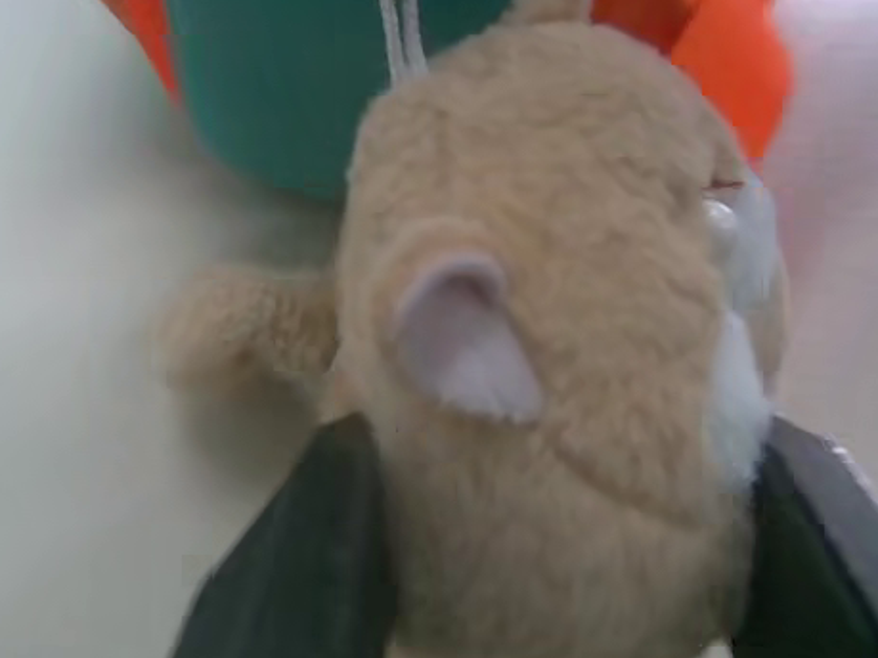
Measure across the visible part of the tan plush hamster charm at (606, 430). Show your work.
True size ~ 6.7 cm
Endpoints: (358, 140), (745, 592)
Size in the image = sqrt((745 - 358)**2 + (592 - 140)**2) = 595 px
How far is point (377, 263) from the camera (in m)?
0.08
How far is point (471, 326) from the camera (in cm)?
7.5
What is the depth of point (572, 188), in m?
0.08
